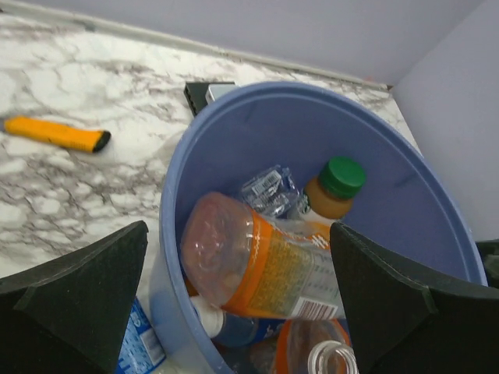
If each object's y is its pixel distance from the top edge of the image, which is farther from zero, the green cap near (331, 191) or the orange label near (258, 265)?
1: the green cap 2: the orange label
2
Would the green cap near (331, 191) survive a crop that discards the left half of the image?
1: no 2: yes
2
If a sonar at the camera pinged, whose echo would come back last, the green cap near (331, 191) or the orange label near (258, 265)?
1: the green cap 2: the orange label
1
If the two were slid sideways, each keeping its distance from the camera, until they overlapped in the picture, which of the green cap near (331, 191) or the orange label near (258, 265) would be partly hidden?
1: the orange label 2: the green cap
2
Suppose the wrist-camera picture is spun 180 degrees. Of the orange label near (258, 265) or the green cap near (331, 191), which ends up closer to the image's top?
1: the orange label 2: the green cap
1
